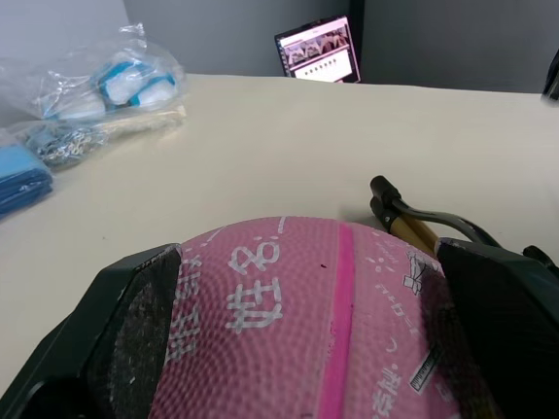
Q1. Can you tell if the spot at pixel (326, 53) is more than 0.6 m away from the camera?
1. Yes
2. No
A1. 1

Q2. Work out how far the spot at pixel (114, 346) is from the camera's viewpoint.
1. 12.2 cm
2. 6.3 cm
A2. 2

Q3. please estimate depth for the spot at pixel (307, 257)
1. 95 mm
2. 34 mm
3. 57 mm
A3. 1

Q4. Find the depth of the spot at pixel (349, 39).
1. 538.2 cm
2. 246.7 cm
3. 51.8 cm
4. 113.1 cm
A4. 4

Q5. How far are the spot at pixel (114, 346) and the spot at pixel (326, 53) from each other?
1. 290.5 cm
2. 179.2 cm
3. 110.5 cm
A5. 3

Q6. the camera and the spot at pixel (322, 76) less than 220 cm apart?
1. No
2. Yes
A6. 2

